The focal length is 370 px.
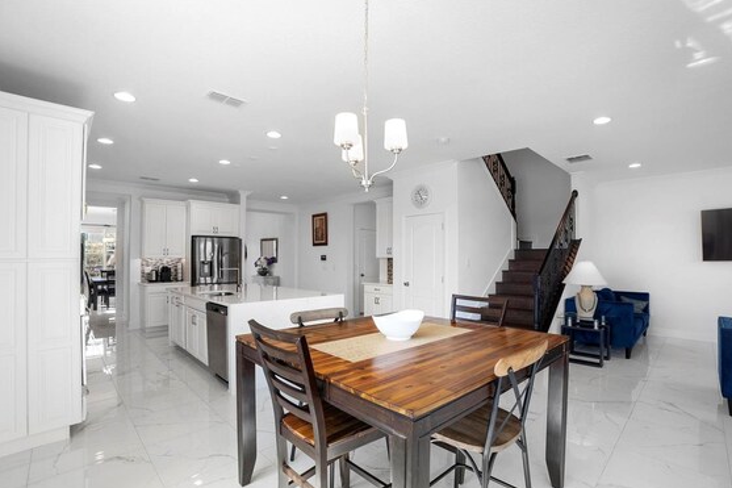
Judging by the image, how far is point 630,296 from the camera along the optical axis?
5850 mm

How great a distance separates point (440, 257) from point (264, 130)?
2840mm

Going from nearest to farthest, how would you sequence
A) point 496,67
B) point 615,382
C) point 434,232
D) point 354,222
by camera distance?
point 496,67, point 615,382, point 434,232, point 354,222

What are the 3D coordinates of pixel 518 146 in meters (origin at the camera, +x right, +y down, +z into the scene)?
(1.83, -1.16, 4.36)

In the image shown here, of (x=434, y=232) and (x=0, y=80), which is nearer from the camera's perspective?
(x=0, y=80)

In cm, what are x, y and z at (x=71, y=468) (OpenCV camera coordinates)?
(-182, 139, 231)

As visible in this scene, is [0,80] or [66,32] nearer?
[66,32]

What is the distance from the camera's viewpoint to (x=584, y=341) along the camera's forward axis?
4667mm

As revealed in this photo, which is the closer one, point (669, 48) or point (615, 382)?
point (669, 48)

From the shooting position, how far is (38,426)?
100 inches

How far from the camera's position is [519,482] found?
83.5 inches

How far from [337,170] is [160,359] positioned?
349 cm

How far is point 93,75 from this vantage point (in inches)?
107

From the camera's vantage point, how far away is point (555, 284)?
5.27 m

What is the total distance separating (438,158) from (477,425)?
3.78 metres

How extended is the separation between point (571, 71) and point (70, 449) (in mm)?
4332

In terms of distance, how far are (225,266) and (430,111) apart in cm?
529

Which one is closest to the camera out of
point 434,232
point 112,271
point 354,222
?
point 434,232

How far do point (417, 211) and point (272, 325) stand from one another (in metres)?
2.81

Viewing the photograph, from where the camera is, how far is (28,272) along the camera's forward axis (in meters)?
2.54

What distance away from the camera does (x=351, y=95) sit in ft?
9.77

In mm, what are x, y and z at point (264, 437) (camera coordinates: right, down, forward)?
(-736, 1416, 2687)

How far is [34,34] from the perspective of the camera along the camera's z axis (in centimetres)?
227
